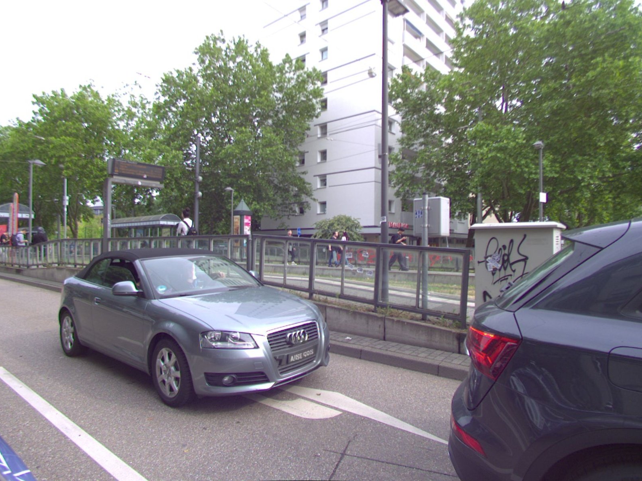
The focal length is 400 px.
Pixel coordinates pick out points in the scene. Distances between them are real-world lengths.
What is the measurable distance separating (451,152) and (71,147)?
35.2 m

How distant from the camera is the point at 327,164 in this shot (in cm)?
4324

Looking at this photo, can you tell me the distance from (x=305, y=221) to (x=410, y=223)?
1161cm

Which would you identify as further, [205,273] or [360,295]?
[360,295]

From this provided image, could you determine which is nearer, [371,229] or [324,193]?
[371,229]

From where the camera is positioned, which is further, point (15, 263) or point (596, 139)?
point (596, 139)

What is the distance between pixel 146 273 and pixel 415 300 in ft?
13.1

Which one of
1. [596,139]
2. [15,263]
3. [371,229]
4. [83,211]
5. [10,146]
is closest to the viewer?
[15,263]

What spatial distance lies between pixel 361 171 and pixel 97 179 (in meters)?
28.8

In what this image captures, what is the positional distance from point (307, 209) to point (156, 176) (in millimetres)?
32802

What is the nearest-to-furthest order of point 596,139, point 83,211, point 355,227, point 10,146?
point 596,139
point 355,227
point 10,146
point 83,211

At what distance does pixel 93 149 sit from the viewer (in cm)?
3963

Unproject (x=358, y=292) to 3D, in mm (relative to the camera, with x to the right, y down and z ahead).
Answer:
(635, 869, 6883)

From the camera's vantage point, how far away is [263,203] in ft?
125

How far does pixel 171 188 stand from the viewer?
118 feet

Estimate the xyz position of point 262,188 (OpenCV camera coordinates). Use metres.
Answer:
(-5.46, -4.76, 37.38)

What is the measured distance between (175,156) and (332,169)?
16217 millimetres

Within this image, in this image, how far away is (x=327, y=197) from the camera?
43102 mm

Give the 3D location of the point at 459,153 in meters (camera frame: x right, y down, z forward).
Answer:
(11.51, -7.06, 33.66)

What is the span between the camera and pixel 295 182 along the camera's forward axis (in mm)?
39930

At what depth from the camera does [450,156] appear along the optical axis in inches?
1482

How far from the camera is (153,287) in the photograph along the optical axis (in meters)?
4.13

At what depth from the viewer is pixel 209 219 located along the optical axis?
48904mm
